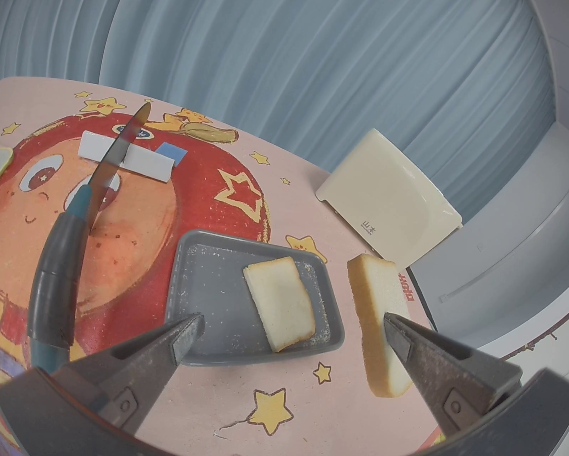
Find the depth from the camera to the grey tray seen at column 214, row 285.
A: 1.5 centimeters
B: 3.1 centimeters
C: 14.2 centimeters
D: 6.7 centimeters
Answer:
C
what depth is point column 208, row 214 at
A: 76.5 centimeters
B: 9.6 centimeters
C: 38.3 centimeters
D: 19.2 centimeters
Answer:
D
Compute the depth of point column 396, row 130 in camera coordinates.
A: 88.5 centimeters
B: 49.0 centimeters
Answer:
A
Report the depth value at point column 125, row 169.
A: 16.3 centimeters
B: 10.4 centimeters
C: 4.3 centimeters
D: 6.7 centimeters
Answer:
A
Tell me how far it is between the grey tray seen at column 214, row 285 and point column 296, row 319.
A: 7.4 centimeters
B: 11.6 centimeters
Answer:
A
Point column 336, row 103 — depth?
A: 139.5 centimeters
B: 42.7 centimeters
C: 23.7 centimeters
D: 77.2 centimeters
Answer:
D
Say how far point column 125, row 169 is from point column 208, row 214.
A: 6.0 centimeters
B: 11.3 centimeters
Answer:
B
